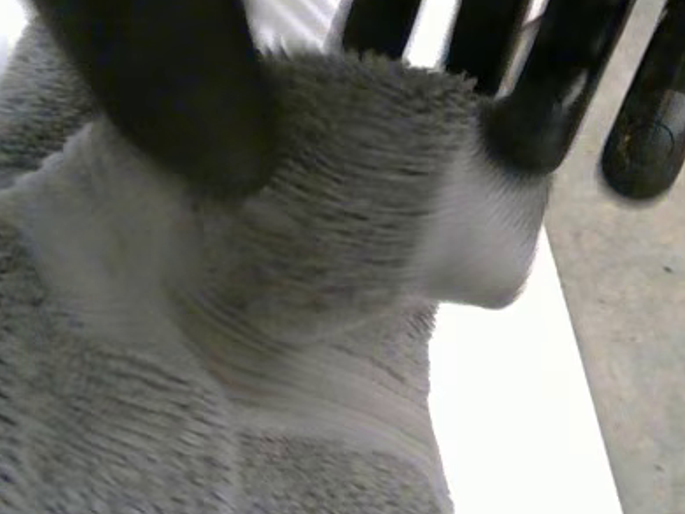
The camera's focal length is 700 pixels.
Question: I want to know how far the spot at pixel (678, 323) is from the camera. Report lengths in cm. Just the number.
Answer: 58.3

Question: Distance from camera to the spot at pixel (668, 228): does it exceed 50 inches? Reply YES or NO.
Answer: NO

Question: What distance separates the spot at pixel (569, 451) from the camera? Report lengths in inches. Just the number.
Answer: 19.8

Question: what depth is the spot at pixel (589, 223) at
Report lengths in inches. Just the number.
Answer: 26.4

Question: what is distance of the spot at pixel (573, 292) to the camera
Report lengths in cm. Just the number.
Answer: 65.3

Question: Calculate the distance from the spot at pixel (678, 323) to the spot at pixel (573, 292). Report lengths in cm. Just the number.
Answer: 10.3

